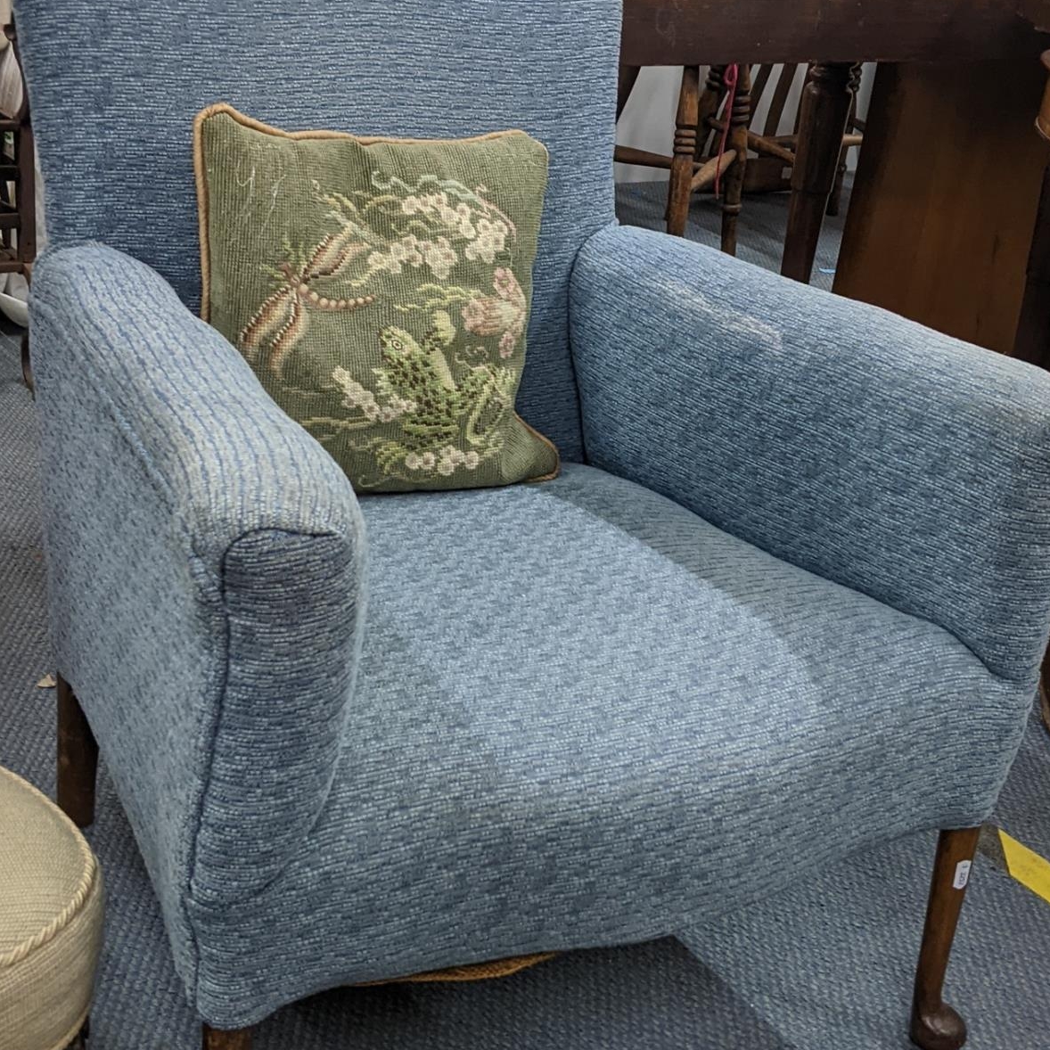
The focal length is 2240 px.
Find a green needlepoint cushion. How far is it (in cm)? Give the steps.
Location: (378, 290)
Edge pixels: (230, 107), (520, 477)
Apparent size = √((520 − 230)² + (477 − 107)²) = 470 px
True size ≈ 40.0 cm
Distance from the camera = focal length × true size / apparent size = 2240 × 40.0 / 470 = 190.6 cm
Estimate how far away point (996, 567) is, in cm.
183.8
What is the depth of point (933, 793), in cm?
187.1
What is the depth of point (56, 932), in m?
1.571
